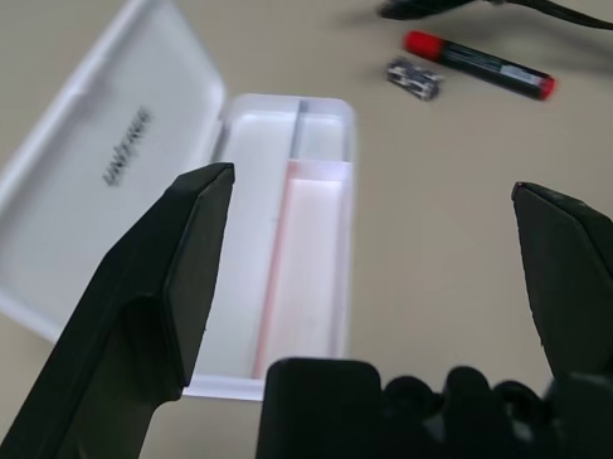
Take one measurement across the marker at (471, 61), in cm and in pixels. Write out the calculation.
True size ≈ 12.0 cm
Edges: (406, 38), (552, 90)
Size in the image = √((552 − 406)² + (90 − 38)²) = 155 px
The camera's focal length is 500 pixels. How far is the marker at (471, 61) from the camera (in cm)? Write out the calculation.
Depth = focal length × true size ÷ size in the image = 500 × 12.0 ÷ 155 = 38.7 cm
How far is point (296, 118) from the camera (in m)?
0.344
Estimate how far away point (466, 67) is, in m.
0.382
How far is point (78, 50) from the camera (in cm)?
39.7
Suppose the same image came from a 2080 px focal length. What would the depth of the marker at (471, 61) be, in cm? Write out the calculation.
Depth = focal length × true size ÷ size in the image = 2080 × 12.0 ÷ 155 = 161.0 cm
